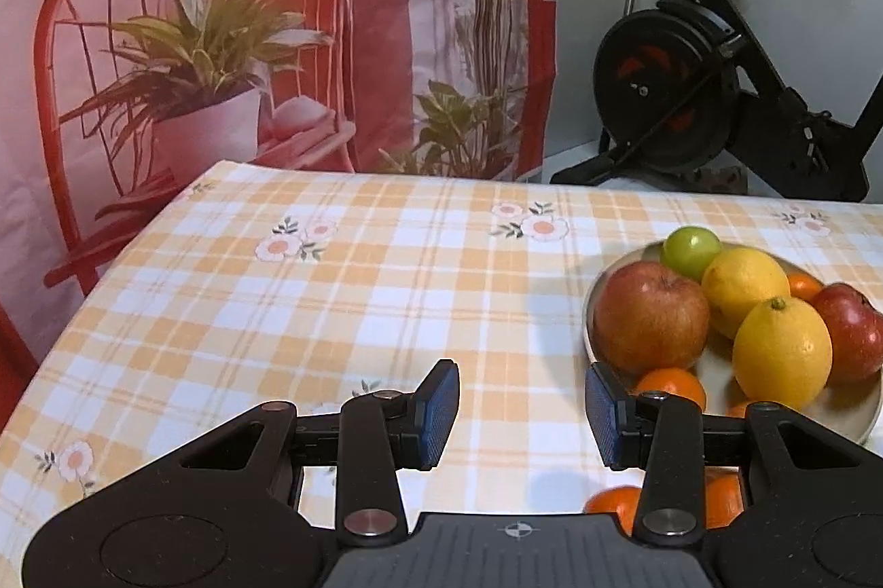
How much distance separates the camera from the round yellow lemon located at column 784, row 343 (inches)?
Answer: 9
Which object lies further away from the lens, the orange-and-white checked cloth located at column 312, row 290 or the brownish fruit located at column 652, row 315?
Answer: orange-and-white checked cloth
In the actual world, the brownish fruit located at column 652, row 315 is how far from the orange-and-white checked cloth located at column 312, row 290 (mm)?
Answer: 225
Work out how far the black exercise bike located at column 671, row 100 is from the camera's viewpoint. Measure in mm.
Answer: 1295
